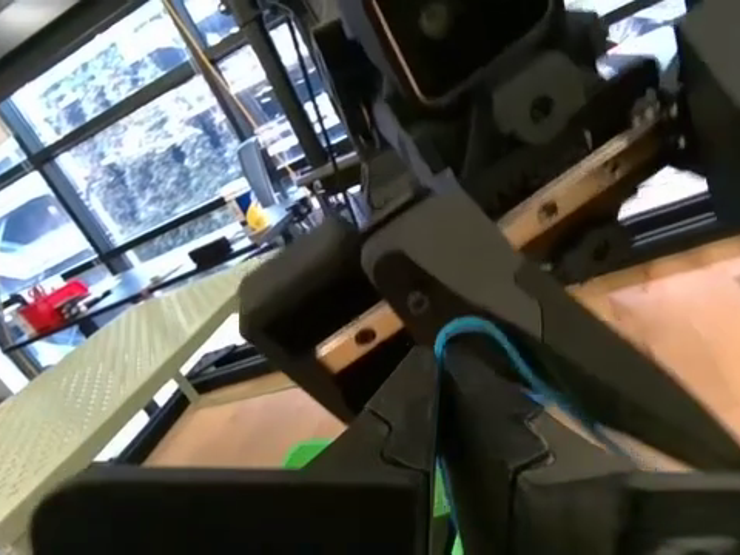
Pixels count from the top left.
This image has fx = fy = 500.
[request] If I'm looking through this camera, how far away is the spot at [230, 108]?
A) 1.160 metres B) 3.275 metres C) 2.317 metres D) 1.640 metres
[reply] B
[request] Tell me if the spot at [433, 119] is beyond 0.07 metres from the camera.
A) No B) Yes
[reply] B
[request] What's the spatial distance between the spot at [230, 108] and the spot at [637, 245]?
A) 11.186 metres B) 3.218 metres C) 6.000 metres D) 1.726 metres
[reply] B
